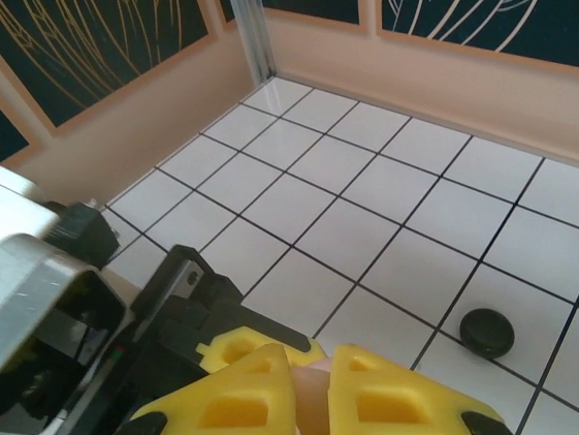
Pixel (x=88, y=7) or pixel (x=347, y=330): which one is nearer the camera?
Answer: pixel (x=347, y=330)
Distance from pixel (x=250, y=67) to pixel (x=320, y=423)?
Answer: 32.8in
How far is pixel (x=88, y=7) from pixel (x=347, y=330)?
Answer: 22.2in
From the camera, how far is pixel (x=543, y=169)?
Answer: 20.4in
